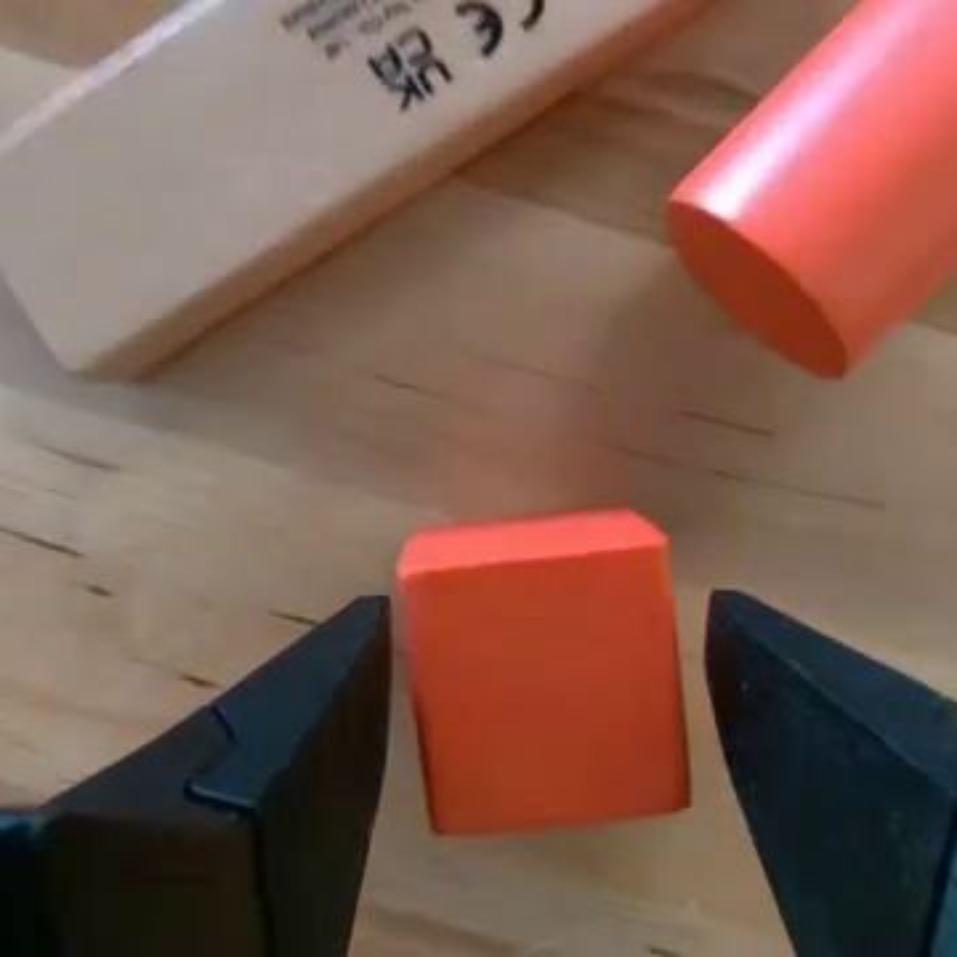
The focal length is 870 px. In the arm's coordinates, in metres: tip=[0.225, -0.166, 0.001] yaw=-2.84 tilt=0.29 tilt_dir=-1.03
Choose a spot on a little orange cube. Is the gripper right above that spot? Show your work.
Little orange cube: pixel (540, 668)
Going straight down, the gripper lands at: (560, 629)
Gap right in the image ≈ -0.002 m
Gap up in the image ≈ 0.000 m
Image right, in the arm's axes = (cos(yaw), sin(yaw)) = (cos(-2.84), sin(-2.84)) = (-0.955, -0.297)
Image up, in the arm's axes = (-sin(yaw), cos(yaw)) = (0.297, -0.955)
Move = gap right × image right + gap up × image up = -0.002 × (-0.955, -0.297) + 0.000 × (0.297, -0.955) = (0.002, 0.001) m
Target = tip + move = (0.225, -0.166) + (0.002, 0.001) = (0.227, -0.165) m
Length of the move = √(0.002² + 0.001²) = 0.002 m
Lined up (within 0.02 m)? 0.002 < 0.02, so yes
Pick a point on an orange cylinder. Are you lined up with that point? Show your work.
Orange cylinder: pixel (931, 150)
Going straight down, the gripper lands at: (560, 629)
Gap right in the image ≈ 0.038 m
Gap up in the image ≈ 0.056 m
Image right, in the arm's axes = (cos(yaw), sin(yaw)) = (cos(-2.84), sin(-2.84)) = (-0.955, -0.297)
Image up, in the arm's axes = (-sin(yaw), cos(yaw)) = (0.297, -0.955)
Move = gap right × image right + gap up × image up = 0.038 × (-0.955, -0.297) + 0.056 × (0.297, -0.955) = (-0.020, -0.065) m
Target = tip + move = (0.225, -0.166) + (-0.020, -0.065) = (0.205, -0.231) m
Length of the move = √((-0.020)² + (-0.065)²) = 0.068 m
Lined up (within 0.02 m)? 0.068 ≥ 0.02, so no
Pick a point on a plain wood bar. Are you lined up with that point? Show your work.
Plain wood bar: pixel (307, 139)
Going straight down, the gripper lands at: (560, 629)
Gap right in the image ≈ -0.031 m
Gap up in the image ≈ 0.060 m
Image right, in the arm's axes = (cos(yaw), sin(yaw)) = (cos(-2.84), sin(-2.84)) = (-0.955, -0.297)
Image up, in the arm's axes = (-sin(yaw), cos(yaw)) = (0.297, -0.955)
Move = gap right × image right + gap up × image up = -0.031 × (-0.955, -0.297) + 0.060 × (0.297, -0.955) = (0.047, -0.048) m
Target = tip + move = (0.225, -0.166) + (0.047, -0.048) = (0.272, -0.214) m
Length of the move = √(0.047² + (-0.048)²) = 0.067 m
Lined up (within 0.02 m)? 0.067 ≥ 0.02, so no
